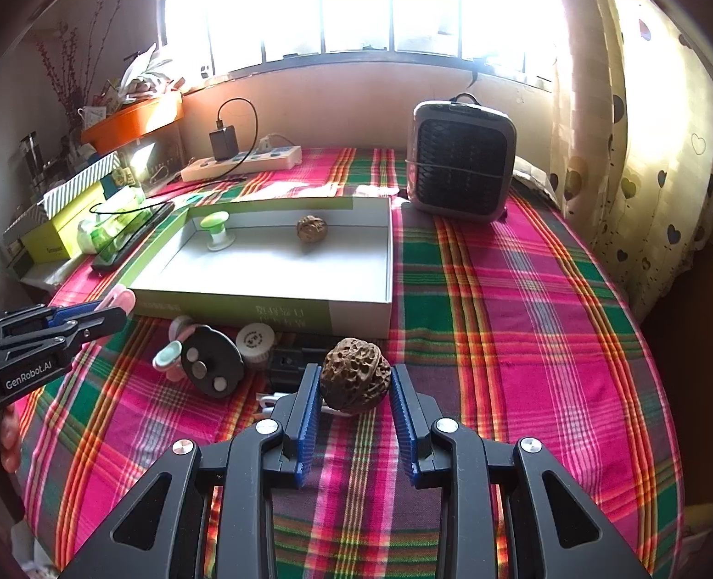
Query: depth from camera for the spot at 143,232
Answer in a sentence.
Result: The depth is 31.5 cm.
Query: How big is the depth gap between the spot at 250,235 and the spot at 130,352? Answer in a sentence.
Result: The gap is 11.2 cm.
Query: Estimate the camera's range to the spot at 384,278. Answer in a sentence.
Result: It's roughly 23.4 cm from the lens.
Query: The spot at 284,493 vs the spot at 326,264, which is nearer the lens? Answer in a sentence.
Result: The spot at 284,493 is closest.
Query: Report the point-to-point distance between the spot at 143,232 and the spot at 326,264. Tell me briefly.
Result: Around 29.1 cm.
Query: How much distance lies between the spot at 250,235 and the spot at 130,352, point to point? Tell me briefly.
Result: Somewhere around 17.6 cm.
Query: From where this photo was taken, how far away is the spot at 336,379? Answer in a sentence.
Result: I'd estimate 10.4 cm.
